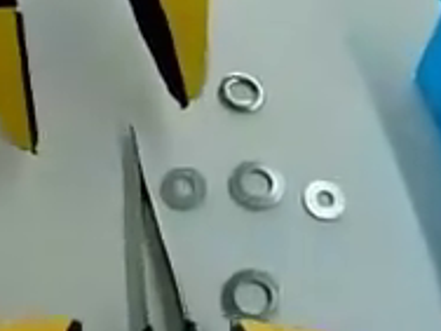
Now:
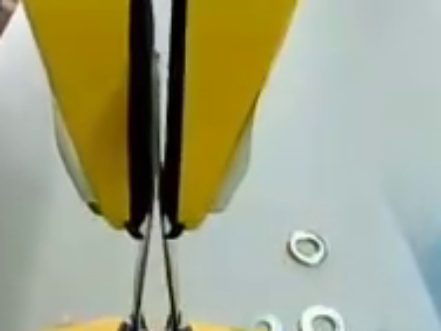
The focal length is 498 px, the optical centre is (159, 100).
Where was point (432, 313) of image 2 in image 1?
[393, 169]
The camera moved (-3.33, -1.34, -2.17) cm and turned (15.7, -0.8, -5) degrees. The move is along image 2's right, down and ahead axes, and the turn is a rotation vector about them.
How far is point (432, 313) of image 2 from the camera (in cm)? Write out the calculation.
Same point in image 1: (393, 169)
Lens distortion: too large to triangulate
Depth ≈ 18.5 cm
